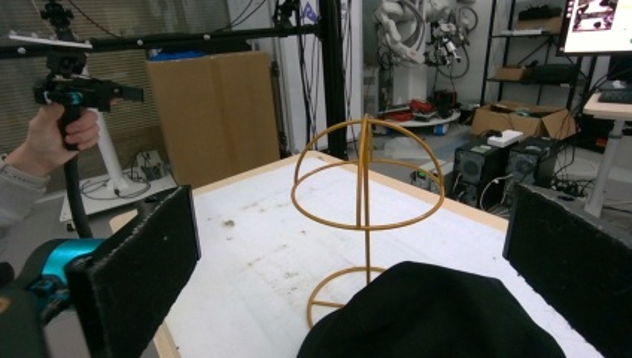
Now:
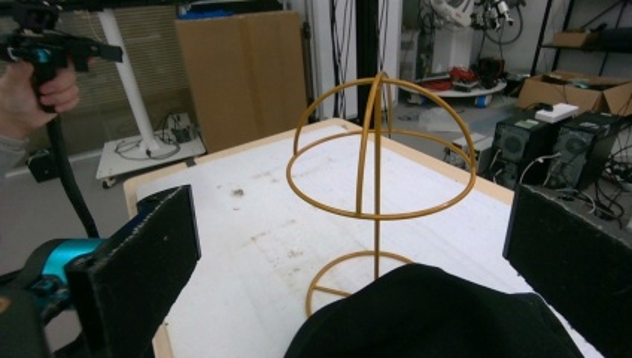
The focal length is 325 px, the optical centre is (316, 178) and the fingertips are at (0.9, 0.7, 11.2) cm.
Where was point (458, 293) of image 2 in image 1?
[445, 279]
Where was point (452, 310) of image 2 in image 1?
[442, 291]
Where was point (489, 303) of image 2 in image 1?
[469, 285]
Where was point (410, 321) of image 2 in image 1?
[410, 304]
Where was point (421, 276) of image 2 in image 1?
[414, 269]
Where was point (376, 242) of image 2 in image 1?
[367, 255]
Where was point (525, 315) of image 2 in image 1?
[493, 292]
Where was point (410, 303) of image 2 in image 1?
[408, 290]
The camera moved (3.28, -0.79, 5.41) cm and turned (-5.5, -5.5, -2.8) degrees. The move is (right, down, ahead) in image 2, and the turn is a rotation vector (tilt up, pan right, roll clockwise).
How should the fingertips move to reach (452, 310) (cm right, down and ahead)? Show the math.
Match in image 1: (442, 291)
Lens distortion: small
Without the rotation = (442, 291) rotated by (5.5, 5.5, 2.8) degrees = (470, 268)
Parallax in y = 268 - 310 = -42 px
Pixels from centre = 268 - 178 = 90 px
Depth = (focal length × move down - pixels from centre × move ahead) / parallax = (325 × (-0.79) - 90 × 5.41) / (-42) = (-256.75 - 486.9) / (-42) = -743.65 / (-42) = 17.7 cm
Right of the camera = (x - centre x) × depth / focal length = (452 - 316) × 17.7 / 325 = 7.4 cm
Down from the camera = (y - centre y) × depth / focal length = (310 - 178) × 17.7 / 325 = 7.2 cm
From the fingertips = (right, down, depth) - fingertips = (7.4, 7.2, 17.7) - (0.9, 0.7, 11.2) = (6.5, 6.5, 6.5) cm
Between the fingers? no
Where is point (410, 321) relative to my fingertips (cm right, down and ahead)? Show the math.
Match in image 1: (410, 304)
Lens distortion: small
Without the rotation = (410, 304) rotated by (5.5, 5.5, 2.8) degrees = (436, 278)
Parallax in y = 278 - 321 = -43 px
Pixels from centre = 278 - 178 = 100 px
Depth = (focal length × move down - pixels from centre × move ahead) / parallax = (325 × (-0.79) - 100 × 5.41) / (-43) = (-256.75 - 541) / (-43) = -797.75 / (-43) = 18.6 cm
Right of the camera = (x - centre x) × depth / focal length = (410 - 316) × 18.6 / 325 = 5.4 cm
Down from the camera = (y - centre y) × depth / focal length = (321 - 178) × 18.6 / 325 = 8.2 cm
From the fingertips = (right, down, depth) - fingertips = (5.4, 8.2, 18.6) - (0.9, 0.7, 11.2) = (4.5, 7.5, 7.4) cm
Between the fingers? no
